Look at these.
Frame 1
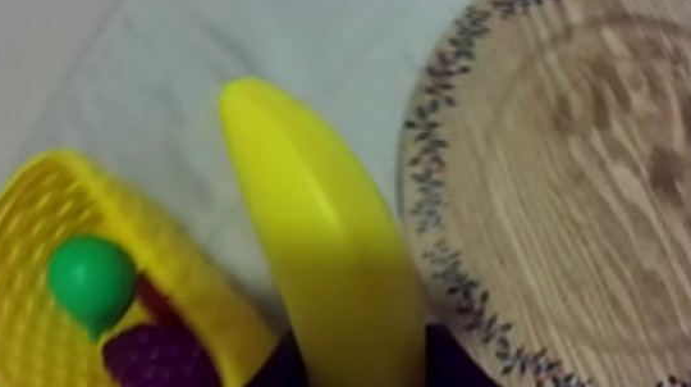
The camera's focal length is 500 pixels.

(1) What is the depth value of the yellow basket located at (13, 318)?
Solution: 0.313 metres
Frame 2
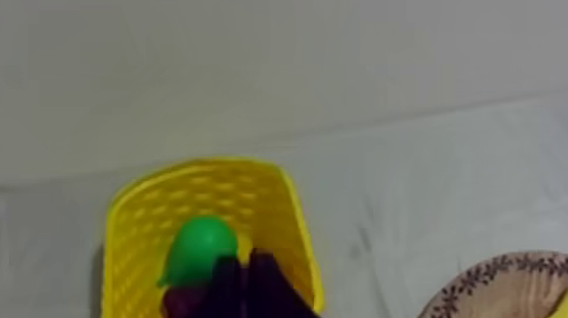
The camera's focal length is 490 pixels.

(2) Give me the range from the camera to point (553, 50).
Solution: 0.668 metres
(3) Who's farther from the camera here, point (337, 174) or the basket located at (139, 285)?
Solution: point (337, 174)
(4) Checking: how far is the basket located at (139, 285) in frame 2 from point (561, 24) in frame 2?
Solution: 0.677 metres
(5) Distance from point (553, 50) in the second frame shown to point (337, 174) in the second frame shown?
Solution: 0.398 metres
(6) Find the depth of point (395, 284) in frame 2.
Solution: 0.518 metres
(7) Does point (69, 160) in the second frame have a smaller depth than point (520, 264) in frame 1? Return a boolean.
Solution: false
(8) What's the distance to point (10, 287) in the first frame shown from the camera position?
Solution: 0.318 metres
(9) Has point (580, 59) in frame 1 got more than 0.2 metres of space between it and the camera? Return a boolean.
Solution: true
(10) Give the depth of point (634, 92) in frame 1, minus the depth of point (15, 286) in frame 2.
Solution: -0.259 metres
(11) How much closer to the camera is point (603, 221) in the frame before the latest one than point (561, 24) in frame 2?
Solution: 0.355 metres
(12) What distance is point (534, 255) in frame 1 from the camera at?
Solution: 0.298 metres
